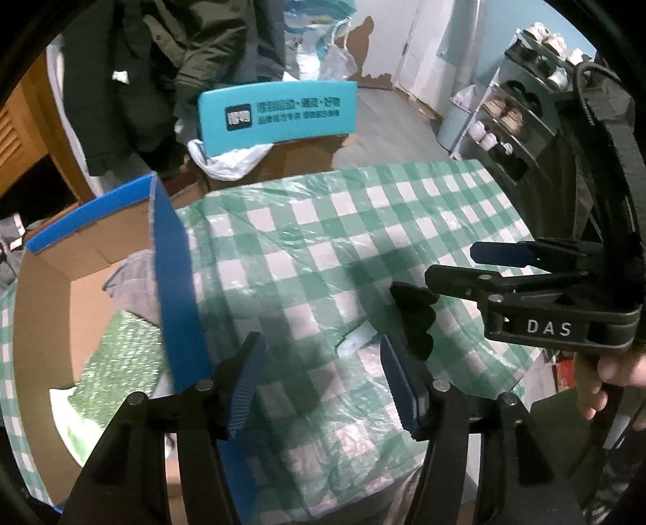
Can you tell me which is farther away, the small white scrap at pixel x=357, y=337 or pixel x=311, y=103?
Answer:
pixel x=311, y=103
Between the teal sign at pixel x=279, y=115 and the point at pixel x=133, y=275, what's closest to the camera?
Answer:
point at pixel x=133, y=275
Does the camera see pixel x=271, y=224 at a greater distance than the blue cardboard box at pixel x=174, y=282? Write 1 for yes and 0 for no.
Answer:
1
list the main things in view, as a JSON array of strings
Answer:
["checked tablecloth", "open cardboard box", "teal box", "shoe rack with shoes", "hanging jackets", "black gripper", "hand"]
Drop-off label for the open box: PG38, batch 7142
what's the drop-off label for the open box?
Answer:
The drop-off label for the open box is PG38.
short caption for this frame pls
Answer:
Black grippers over a checked tablecloth
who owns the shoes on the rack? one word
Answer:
Unknown
